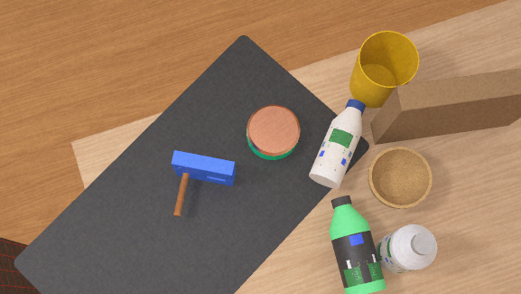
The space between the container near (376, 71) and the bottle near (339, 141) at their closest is 0.01 m.
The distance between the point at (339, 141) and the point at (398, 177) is 0.12 m.
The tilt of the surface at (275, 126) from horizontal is 0 deg.
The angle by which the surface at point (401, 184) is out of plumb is 88 deg.
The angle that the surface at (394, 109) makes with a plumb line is 0 deg.
